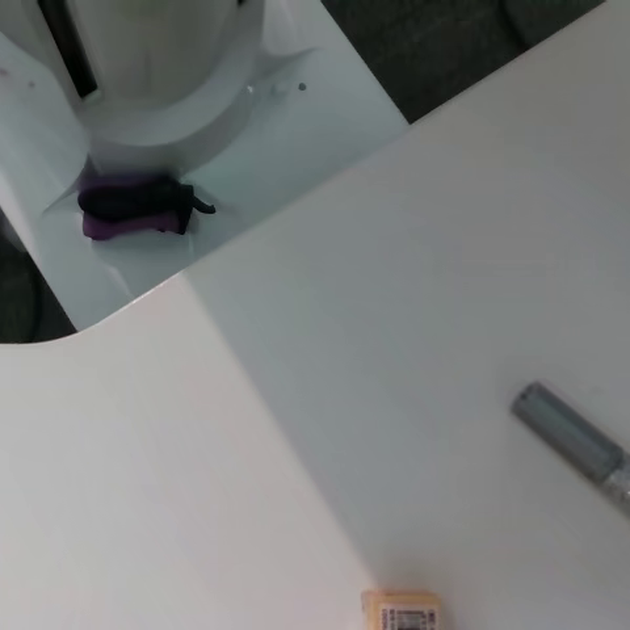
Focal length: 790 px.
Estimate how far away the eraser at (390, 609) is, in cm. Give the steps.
True size ≈ 2.3 cm
Edges: (362, 609), (441, 609)
Size in pixels = 441 - 362 = 79 px
Distance from the camera = focal length × true size / size in pixels = 790 × 2.3 / 79 = 23.0 cm
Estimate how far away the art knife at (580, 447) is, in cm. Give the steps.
True size ≈ 1.4 cm
Edges: (568, 461), (597, 428)
Size in pixels = √((597 - 568)² + (461 - 428)²) = 44 px
Distance from the camera = focal length × true size / size in pixels = 790 × 1.4 / 44 = 25.1 cm
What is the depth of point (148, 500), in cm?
25.6
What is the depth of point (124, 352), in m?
0.265
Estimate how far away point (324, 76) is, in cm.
79.2
